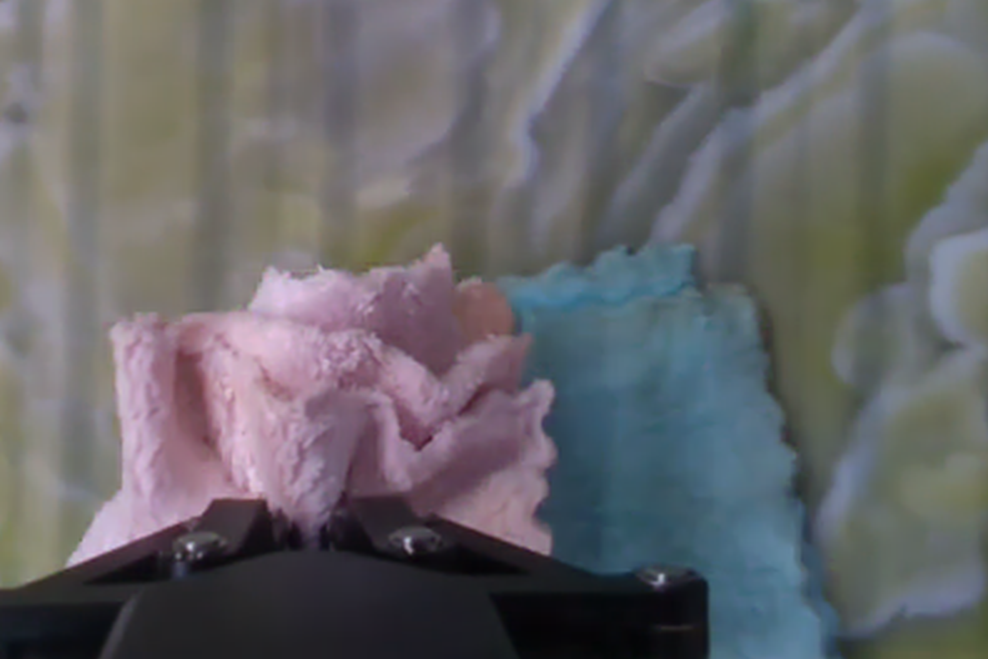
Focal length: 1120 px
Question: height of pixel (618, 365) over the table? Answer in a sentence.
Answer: It's 0.7 inches up.

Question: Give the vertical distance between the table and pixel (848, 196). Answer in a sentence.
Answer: Its height is 0.0 inches.

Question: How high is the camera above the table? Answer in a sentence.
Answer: The camera is at 13.6 inches.

